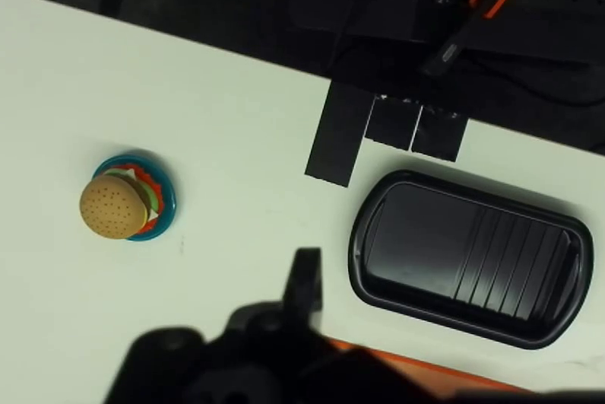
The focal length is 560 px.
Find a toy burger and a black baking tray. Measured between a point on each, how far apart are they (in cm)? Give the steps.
Toy burger: pixel (115, 206), depth ≈ 57.2 cm
Black baking tray: pixel (465, 259), depth ≈ 61.7 cm
Gap in the image plane ≈ 37.3 cm
Depth gap = 61.7 - 57.2 = 4.5 cm
Total distance = √(gap in the image plane² + depth gap²) = √(37.3² + 4.5²) = 37.6 cm
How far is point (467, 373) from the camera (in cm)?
65.5
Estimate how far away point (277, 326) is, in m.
0.115
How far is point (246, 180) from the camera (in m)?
0.623
